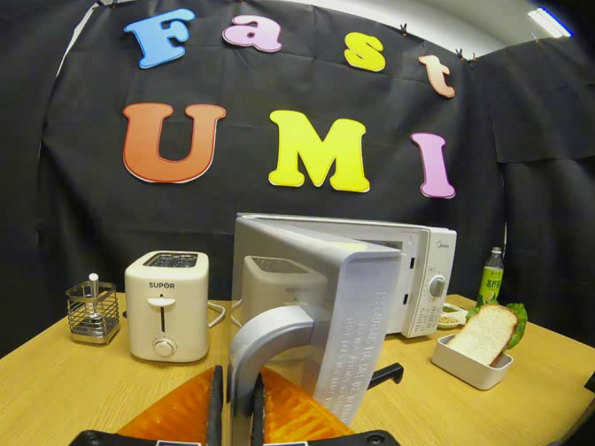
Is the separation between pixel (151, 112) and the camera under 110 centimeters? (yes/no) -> yes
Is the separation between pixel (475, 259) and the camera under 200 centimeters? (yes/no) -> yes
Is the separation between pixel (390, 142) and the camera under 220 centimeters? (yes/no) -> yes
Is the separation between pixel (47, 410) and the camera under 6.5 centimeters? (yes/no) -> no
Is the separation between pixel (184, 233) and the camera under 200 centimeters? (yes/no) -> yes
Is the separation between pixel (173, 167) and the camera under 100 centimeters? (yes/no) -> yes
